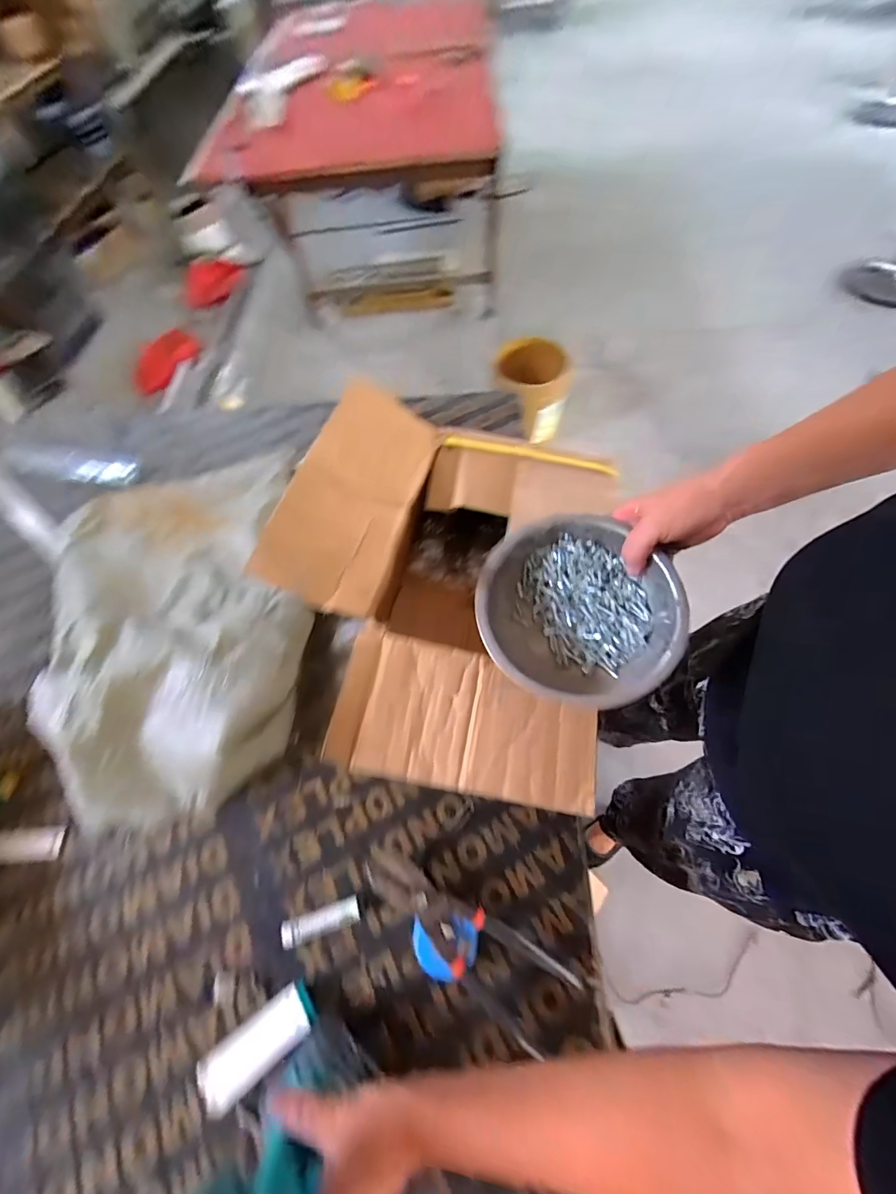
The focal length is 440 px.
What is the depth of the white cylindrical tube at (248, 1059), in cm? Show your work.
Edge pixels: (201, 1099), (309, 995)
True span ≈ 15.4 cm
Apparent span = √((309 − 201)² + (1099 − 995)²) = 150 px
Distance = focal length × true span ÷ apparent span = 440 × 15.4 ÷ 150 = 45.2 cm
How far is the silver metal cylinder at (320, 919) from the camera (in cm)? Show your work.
Edge pixels: (280, 937), (359, 907)
True span ≈ 9.8 cm
Apparent span = √((359 − 280)² + (937 − 907)²) = 85 px
Distance = focal length × true span ÷ apparent span = 440 × 9.8 ÷ 85 = 50.7 cm
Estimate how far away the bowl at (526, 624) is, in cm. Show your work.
Edge pixels: (474, 612), (689, 612)
True span ≈ 20.6 cm
Apparent span = 689 − 474 = 215 px
Distance = focal length × true span ÷ apparent span = 440 × 20.6 ÷ 215 = 42.2 cm
